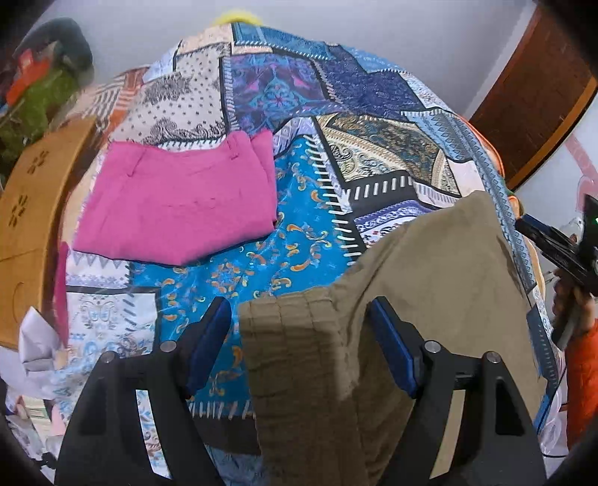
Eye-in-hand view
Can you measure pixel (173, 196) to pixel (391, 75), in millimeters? 519 mm
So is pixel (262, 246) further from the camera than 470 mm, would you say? no
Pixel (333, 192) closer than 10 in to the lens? yes
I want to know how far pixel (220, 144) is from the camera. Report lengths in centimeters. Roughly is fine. 28 cm
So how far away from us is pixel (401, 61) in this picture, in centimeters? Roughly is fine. 112 cm
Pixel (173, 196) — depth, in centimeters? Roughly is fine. 23 cm
